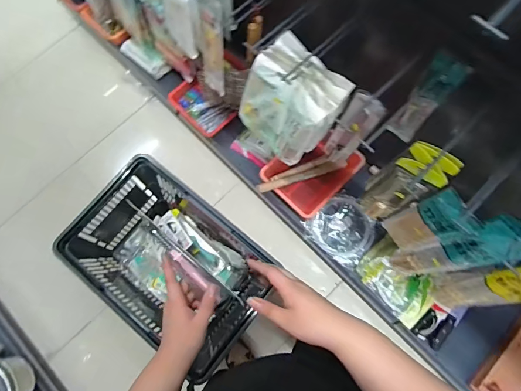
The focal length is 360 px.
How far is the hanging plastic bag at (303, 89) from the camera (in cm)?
95.1
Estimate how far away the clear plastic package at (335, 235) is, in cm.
142.7
